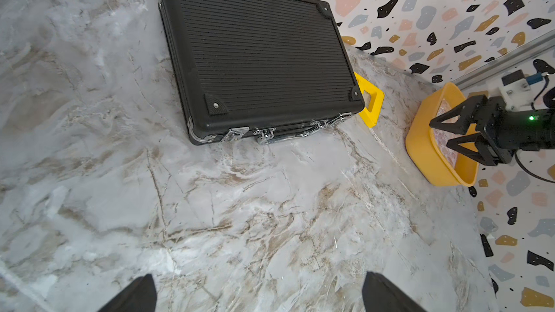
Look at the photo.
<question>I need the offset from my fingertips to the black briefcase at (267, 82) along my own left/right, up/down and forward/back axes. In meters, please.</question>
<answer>0.009m right, then 0.045m up, then 0.237m forward.</answer>
